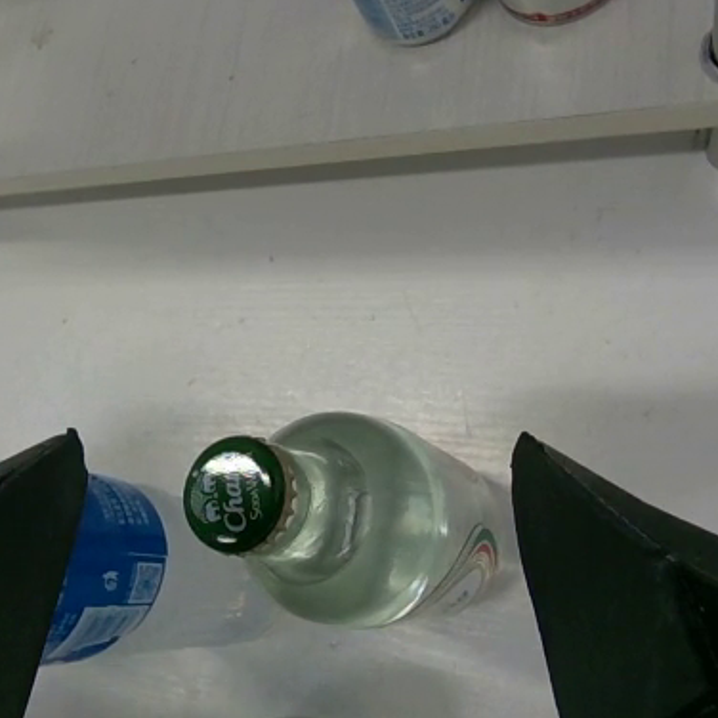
Measured against the claw, the green cap at <239, 495> lies left.
